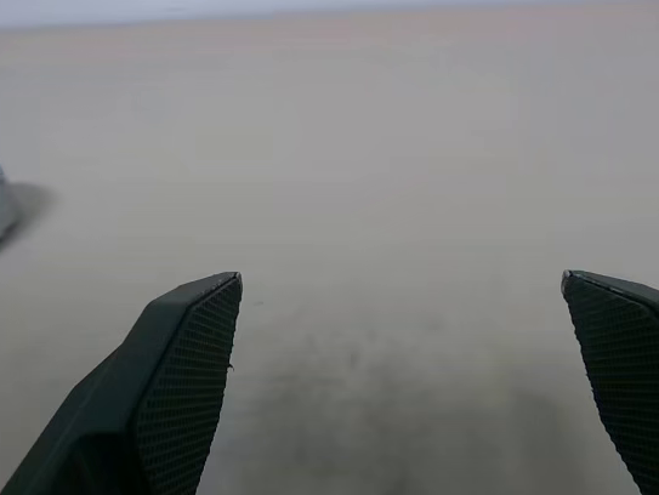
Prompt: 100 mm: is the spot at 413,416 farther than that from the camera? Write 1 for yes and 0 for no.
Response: 1

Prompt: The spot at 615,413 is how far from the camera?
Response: approximately 83 mm

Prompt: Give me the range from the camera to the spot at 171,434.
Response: approximately 69 mm

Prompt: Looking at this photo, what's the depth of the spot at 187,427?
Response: approximately 74 mm

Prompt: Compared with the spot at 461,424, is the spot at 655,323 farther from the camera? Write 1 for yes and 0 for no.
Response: 0

